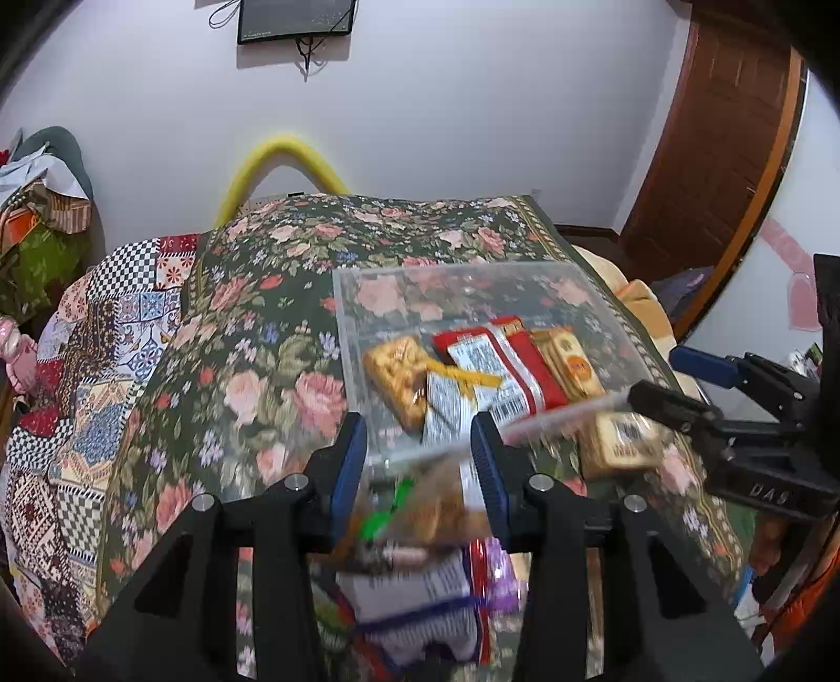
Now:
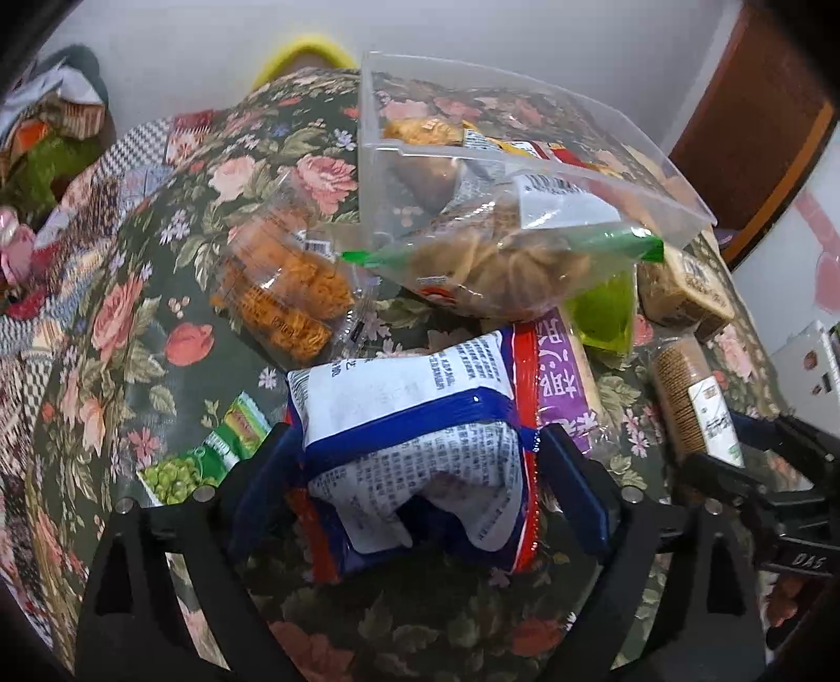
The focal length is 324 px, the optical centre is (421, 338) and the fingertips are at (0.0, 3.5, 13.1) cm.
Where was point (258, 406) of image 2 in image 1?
[320, 587]
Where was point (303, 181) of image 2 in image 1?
[304, 405]
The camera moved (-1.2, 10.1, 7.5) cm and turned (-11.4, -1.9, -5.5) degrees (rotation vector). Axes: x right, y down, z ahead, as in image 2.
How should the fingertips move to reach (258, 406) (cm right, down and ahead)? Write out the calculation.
Match in image 1: (320, 587)
Lens distortion: too large to triangulate
Depth by eye ≈ 13.0 cm
Right of the camera ≈ -7.3 cm
Down from the camera ≈ 3.1 cm
From the fingertips = (right, down, depth) − fingertips = (-7.3, 3.1, 13.0) − (0.0, 3.5, 13.1) = (-7.3, -0.4, -0.1) cm
Between the fingers? no
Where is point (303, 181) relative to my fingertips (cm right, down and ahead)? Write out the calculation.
Match in image 1: (304, 405)
Lens distortion: too large to triangulate
Depth by eye ≈ 18.9 cm
Right of the camera ≈ -7.9 cm
Down from the camera ≈ -10.6 cm
From the fingertips = (right, down, depth) − fingertips = (-7.9, -10.6, 18.9) − (0.0, 3.5, 13.1) = (-7.9, -14.1, 5.8) cm
Between the fingers? no
